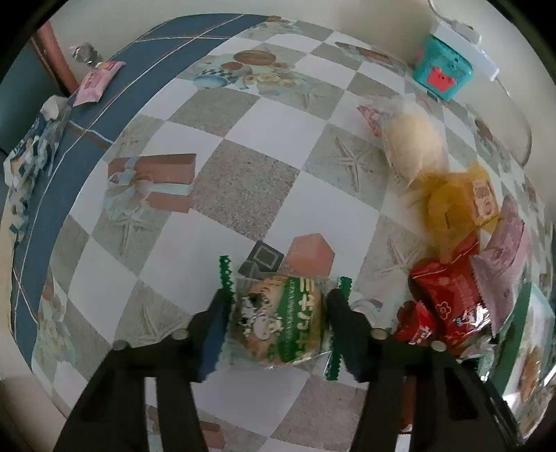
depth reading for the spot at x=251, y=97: 16.4 centimetres
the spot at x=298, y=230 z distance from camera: 13.7 centimetres
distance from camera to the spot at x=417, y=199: 14.7 centimetres
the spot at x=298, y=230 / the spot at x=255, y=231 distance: 2.8 centimetres
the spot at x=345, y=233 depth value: 13.9 centimetres
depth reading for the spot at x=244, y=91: 16.6 centimetres
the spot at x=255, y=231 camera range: 13.5 centimetres
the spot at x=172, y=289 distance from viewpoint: 12.3 centimetres
